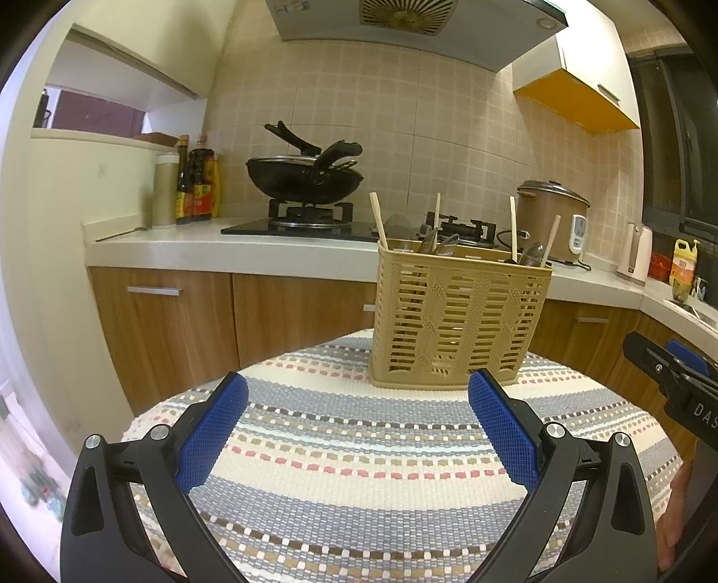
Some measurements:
**Question:** Please tell me whether the striped worktop at column 359, row 471 or the spot at pixel column 368, row 175 is farther from the camera. Reply in plain English.
**Answer:** The spot at pixel column 368, row 175.

**Question:** Distance of the spot at pixel column 466, row 114 from the lens? Reply in plain English.
**Answer:** The camera is 0.855 meters from the spot at pixel column 466, row 114.

**Question:** Let me know the depth of the spot at pixel column 294, row 313. Reply in plain English.
**Answer:** Estimated at 0.465 meters.

**Question:** distance the striped worktop at column 359, row 471 and the spot at pixel column 368, row 175
Reply in plain English.
**Answer:** 0.947 meters or so.

**Question:** The spot at pixel column 292, row 519 or the spot at pixel column 388, row 407, which one's closer? Reply in plain English.
**Answer:** The spot at pixel column 292, row 519 is in front.

**Question:** From this vantage point, how far off is the spot at pixel column 507, row 205? Reply in plain English.
**Answer:** The spot at pixel column 507, row 205 sits about 0.983 meters away.

**Question:** Camera distance of the spot at pixel column 129, row 331? Reply in plain English.
**Answer:** That's 0.461 meters.

